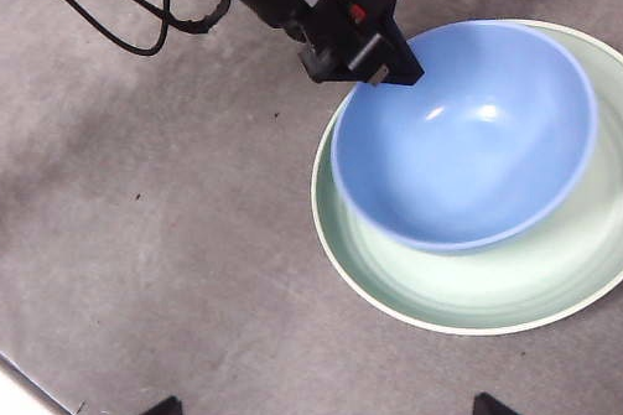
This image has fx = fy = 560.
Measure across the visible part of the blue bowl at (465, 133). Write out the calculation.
Real size ≈ 13.5 cm
Edge pixels: (366, 220), (569, 53)
Size in pixels = sqrt((569 - 366)^2 + (220 - 53)^2) = 263 px
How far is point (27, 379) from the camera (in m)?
0.40
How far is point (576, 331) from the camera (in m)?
0.30
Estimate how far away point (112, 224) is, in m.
0.42
